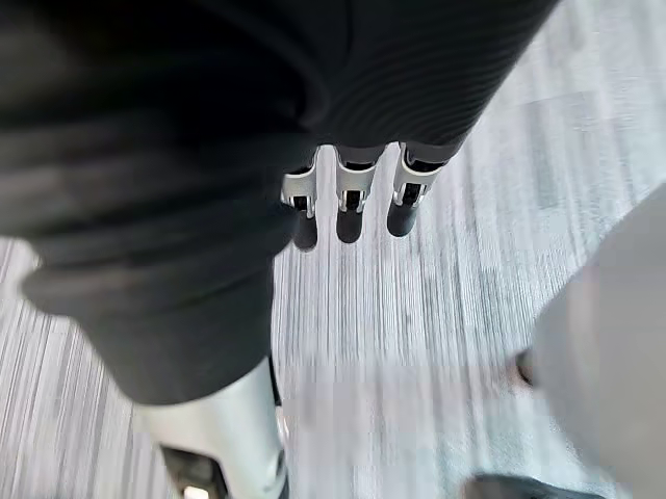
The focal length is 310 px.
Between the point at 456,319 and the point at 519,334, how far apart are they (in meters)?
0.092

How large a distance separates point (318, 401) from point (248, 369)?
570 mm

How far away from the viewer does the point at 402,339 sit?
0.554 metres

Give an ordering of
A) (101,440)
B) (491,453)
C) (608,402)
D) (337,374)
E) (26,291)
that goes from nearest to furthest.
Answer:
(26,291) < (608,402) < (491,453) < (337,374) < (101,440)

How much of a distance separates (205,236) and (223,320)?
0.73 inches

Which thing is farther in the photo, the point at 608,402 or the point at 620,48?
the point at 620,48

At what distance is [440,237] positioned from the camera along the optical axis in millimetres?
562

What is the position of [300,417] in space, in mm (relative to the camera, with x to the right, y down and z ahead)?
(-47, 296, 597)

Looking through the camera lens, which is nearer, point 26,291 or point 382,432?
point 26,291

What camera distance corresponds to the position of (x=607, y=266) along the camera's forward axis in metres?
0.217

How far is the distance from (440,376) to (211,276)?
1.775ft

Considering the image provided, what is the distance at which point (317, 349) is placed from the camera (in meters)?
0.612

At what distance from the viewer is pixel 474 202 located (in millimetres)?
550

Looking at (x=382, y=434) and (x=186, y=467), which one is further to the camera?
(x=382, y=434)

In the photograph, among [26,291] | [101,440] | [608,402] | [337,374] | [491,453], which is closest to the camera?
[26,291]

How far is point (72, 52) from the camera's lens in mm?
37

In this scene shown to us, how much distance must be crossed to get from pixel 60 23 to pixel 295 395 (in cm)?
64.5

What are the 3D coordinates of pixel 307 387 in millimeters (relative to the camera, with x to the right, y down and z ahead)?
(-34, 242, 604)

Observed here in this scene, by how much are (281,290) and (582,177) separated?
564mm

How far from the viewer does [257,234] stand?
6.0 centimetres

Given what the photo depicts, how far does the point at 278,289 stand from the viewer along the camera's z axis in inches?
26.60

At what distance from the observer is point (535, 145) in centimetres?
52.6

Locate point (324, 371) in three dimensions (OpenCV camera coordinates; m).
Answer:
(-0.001, 0.209, 0.597)
